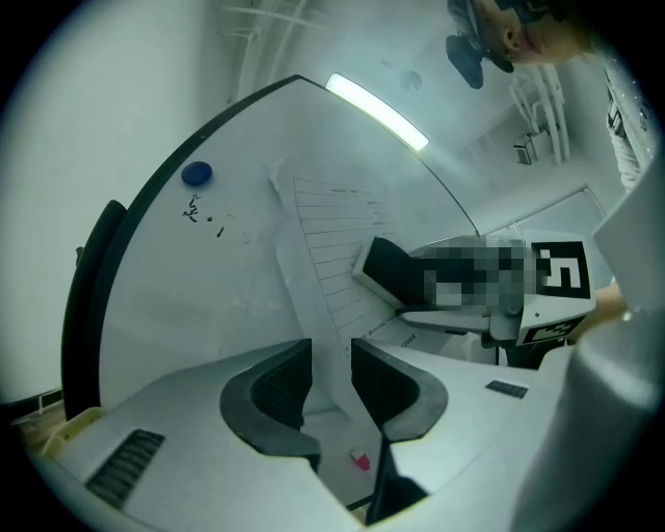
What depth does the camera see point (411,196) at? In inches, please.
12.4in

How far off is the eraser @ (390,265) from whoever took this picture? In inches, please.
6.4in

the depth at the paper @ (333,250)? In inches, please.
6.4in

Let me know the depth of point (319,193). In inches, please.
6.9in

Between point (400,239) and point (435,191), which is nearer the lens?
point (400,239)

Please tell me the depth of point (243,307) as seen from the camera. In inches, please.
4.3in

